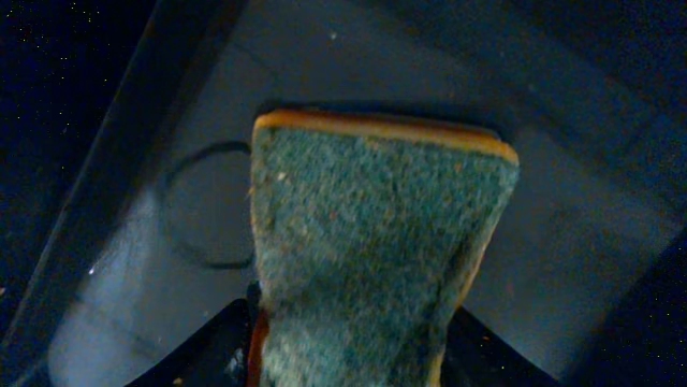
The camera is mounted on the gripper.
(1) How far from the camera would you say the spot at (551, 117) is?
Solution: That's 9.2 cm.
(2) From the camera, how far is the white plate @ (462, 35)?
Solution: I can't see the white plate here.
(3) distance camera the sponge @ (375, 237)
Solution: Estimated at 8.0 cm.
